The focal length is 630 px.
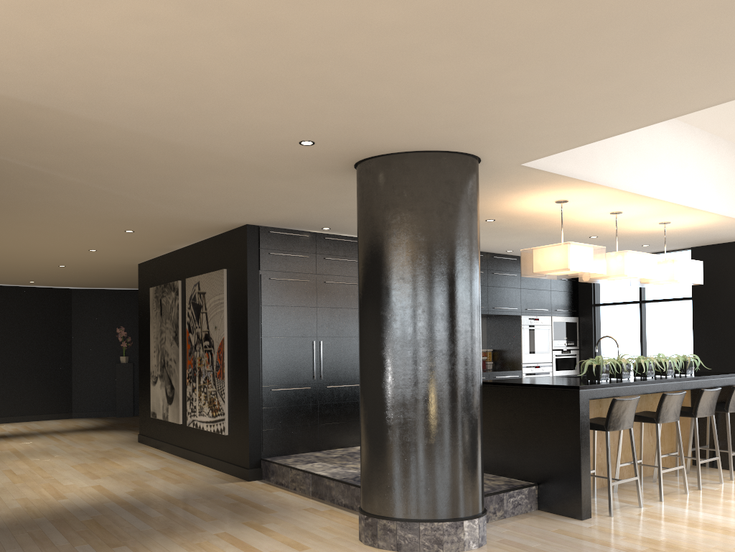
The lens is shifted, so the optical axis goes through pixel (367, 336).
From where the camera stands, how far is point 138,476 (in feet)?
23.2

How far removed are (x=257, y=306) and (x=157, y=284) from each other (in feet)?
9.49

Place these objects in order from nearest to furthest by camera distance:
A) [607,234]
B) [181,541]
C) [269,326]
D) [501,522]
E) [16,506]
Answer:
[181,541]
[501,522]
[16,506]
[269,326]
[607,234]

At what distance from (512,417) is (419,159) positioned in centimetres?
248

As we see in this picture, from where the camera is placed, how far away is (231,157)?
444 centimetres

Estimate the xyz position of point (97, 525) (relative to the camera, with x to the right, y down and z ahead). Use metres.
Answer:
(-2.17, 1.51, 5.10)

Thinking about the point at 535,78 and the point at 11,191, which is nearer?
the point at 535,78

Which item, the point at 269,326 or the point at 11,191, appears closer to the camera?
the point at 11,191

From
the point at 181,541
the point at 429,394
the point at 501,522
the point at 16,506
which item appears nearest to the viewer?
the point at 429,394

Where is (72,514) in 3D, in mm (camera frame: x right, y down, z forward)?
(-2540, 1524, 5450)

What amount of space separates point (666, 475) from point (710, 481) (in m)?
0.44

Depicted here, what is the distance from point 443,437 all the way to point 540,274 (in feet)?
8.18

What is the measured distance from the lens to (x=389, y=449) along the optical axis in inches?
172

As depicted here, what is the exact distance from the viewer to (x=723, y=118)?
6.27 meters

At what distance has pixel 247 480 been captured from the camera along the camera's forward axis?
264 inches

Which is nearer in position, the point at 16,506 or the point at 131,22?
the point at 131,22

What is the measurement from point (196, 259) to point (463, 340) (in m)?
4.60

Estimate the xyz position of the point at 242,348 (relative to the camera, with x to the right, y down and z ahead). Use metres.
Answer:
(-1.35, 0.12, 6.85)

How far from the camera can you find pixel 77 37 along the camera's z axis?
2.71 metres

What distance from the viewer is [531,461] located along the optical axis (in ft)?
17.8

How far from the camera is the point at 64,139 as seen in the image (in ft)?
13.2

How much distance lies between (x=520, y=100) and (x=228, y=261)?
14.5 ft

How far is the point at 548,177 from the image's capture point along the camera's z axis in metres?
5.08
